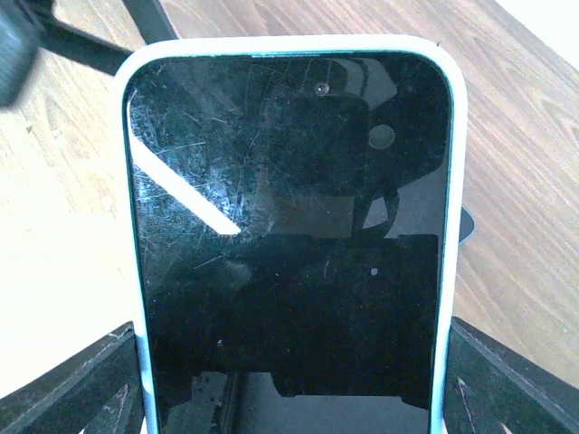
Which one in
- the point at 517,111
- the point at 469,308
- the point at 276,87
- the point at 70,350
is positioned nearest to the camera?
the point at 276,87

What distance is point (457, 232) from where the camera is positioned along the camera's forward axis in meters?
0.076

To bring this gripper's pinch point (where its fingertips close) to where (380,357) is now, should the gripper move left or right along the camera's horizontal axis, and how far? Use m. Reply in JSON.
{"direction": "right", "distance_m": 0.020}

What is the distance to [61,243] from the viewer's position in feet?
0.878

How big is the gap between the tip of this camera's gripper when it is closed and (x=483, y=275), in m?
0.234

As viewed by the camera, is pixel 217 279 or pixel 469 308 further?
pixel 469 308

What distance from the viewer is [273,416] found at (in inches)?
3.26

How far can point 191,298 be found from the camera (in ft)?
0.259

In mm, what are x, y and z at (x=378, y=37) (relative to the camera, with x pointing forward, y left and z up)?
(70, -18, 36)

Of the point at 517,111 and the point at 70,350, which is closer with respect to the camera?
the point at 70,350

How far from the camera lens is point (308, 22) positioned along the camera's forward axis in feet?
1.153

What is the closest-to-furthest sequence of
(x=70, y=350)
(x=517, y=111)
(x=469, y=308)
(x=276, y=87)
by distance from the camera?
(x=276, y=87)
(x=70, y=350)
(x=469, y=308)
(x=517, y=111)

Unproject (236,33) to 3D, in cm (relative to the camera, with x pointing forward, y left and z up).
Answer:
(34.2, 5.3, 18.0)

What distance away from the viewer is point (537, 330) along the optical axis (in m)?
0.262

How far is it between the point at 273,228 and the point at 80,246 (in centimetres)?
24.8

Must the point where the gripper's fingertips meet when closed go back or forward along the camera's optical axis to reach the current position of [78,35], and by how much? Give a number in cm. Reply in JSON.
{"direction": "forward", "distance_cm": 3.0}

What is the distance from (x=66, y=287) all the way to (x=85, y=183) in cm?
8.4

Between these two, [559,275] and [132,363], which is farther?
[559,275]

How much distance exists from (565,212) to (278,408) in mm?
321

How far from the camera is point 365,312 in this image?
0.078m

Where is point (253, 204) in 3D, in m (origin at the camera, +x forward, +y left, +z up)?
(0.076, 0.008, 0.003)

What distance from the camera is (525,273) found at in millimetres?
276

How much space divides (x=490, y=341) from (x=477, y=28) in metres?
0.395

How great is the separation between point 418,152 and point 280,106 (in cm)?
3.0

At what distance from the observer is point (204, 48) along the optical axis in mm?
71

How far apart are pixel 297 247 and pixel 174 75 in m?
0.044

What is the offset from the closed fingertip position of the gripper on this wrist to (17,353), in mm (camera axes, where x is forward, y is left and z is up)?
(145, 189, -60)
